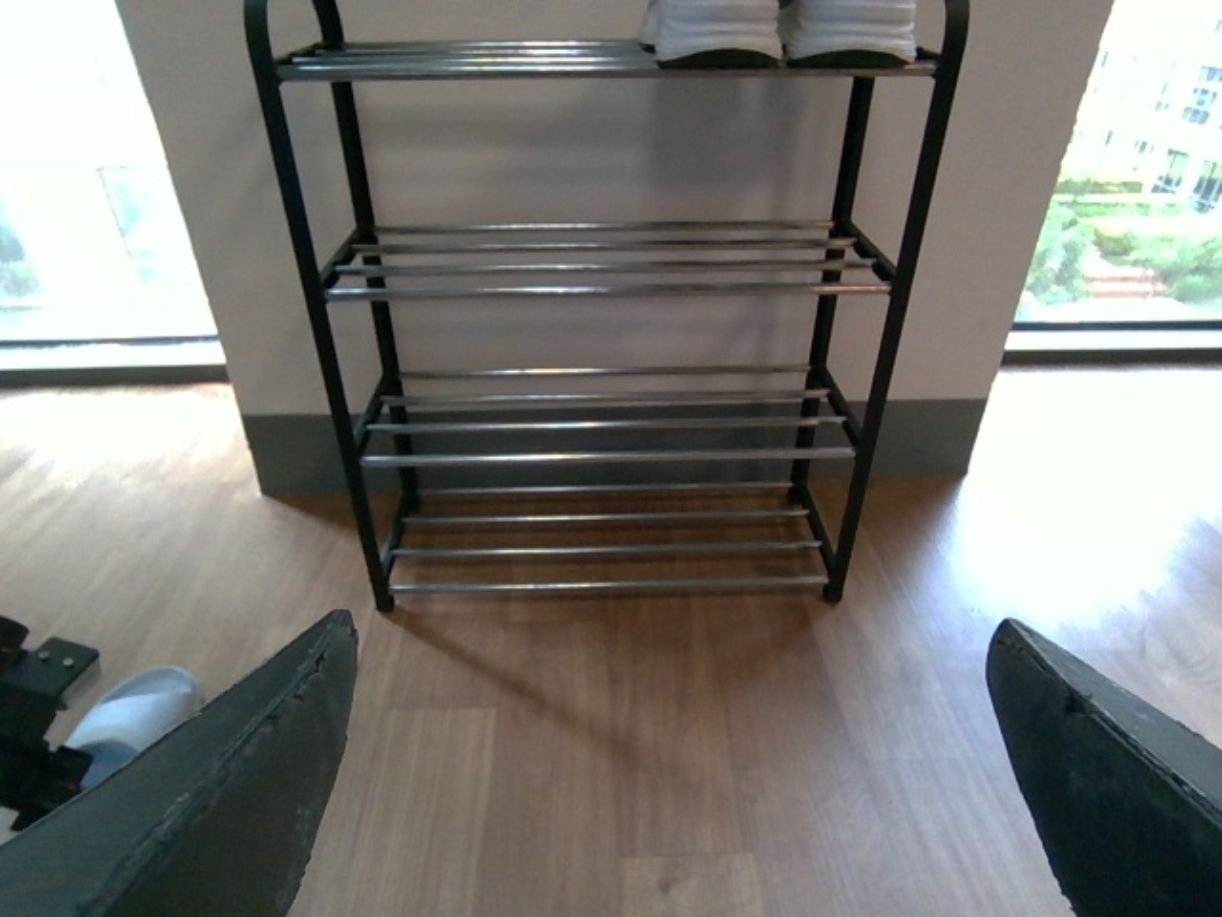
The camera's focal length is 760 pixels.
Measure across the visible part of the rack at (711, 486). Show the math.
True span: about 49.2 cm
Opposite edges: (306, 305), (907, 305)
Apparent span = 907 - 306 = 601 px
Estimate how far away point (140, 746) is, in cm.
57.4
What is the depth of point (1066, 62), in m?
0.726
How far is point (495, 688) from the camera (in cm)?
72.7
